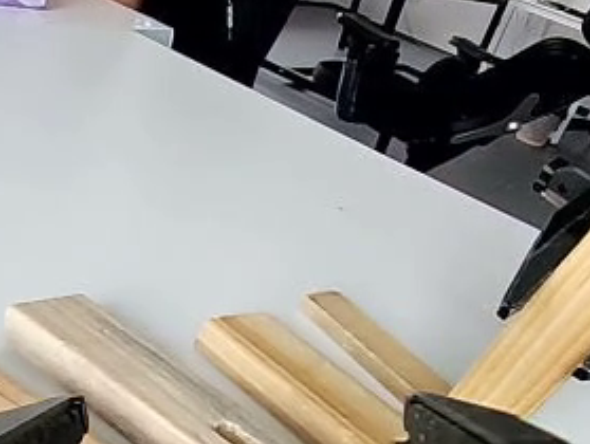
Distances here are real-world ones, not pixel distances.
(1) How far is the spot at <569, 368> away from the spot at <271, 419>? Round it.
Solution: 11 centimetres.
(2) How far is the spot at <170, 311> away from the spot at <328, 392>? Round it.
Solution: 10 centimetres.
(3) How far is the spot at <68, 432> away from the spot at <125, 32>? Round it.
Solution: 79 centimetres.
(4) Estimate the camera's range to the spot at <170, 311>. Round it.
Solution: 32 centimetres.
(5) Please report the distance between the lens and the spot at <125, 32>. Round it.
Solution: 82 centimetres.
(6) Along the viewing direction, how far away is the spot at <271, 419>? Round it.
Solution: 26 centimetres.
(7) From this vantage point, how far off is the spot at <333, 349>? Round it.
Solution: 33 centimetres.
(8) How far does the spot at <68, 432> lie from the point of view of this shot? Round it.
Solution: 9 centimetres.
